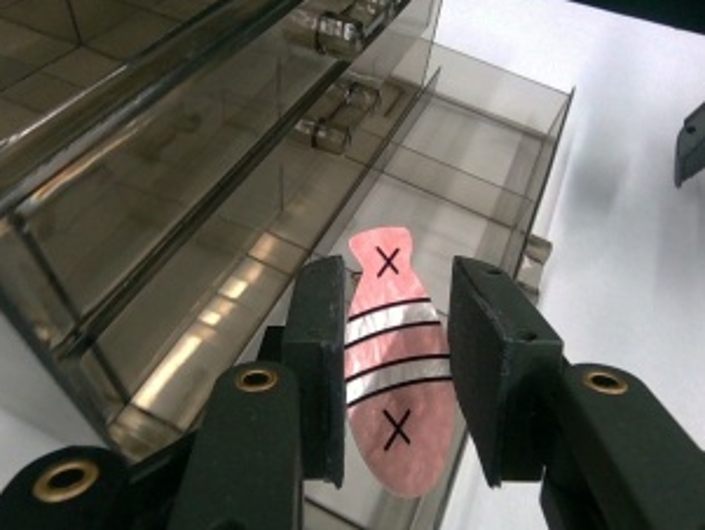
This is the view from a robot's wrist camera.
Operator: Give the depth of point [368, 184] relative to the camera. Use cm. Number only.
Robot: 22.3
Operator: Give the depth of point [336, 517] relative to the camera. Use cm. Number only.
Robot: 11.1
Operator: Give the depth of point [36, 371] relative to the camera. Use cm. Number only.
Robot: 8.9
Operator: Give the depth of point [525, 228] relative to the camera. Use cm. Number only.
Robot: 18.3
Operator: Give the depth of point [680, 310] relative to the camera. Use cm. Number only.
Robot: 20.1
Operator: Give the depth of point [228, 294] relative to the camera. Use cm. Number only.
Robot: 17.9
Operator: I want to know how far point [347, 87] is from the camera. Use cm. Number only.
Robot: 17.1
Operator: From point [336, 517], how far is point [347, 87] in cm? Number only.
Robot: 12.9
